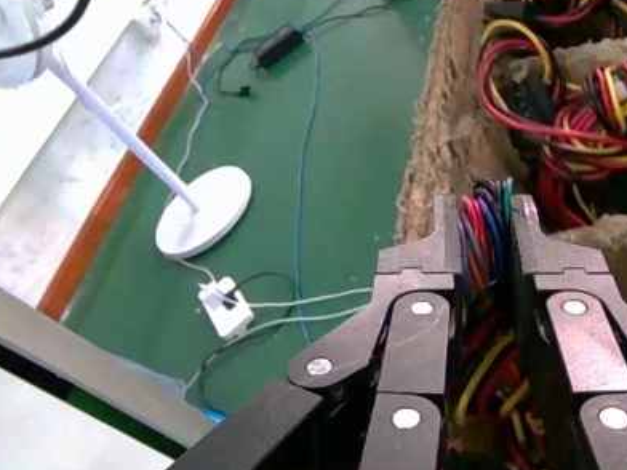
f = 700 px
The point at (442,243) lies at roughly 0.5 ft from the camera.
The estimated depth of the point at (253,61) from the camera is 9.2 ft.
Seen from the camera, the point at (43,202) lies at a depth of 8.0 ft.
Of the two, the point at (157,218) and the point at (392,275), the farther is the point at (157,218).
